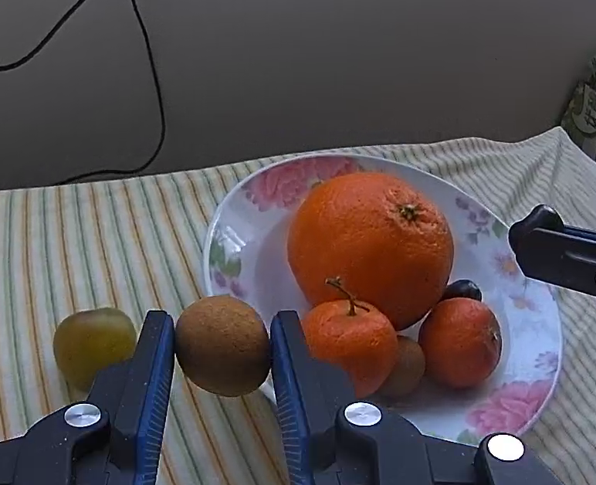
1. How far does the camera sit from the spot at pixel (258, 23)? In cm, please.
About 43.0cm
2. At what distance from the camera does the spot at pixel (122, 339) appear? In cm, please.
About 16.2cm
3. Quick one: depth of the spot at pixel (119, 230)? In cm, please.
About 22.9cm
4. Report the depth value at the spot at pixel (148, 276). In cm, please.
About 21.4cm
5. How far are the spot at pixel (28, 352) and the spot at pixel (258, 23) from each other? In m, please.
About 0.377m
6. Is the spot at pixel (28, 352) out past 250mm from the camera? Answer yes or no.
No
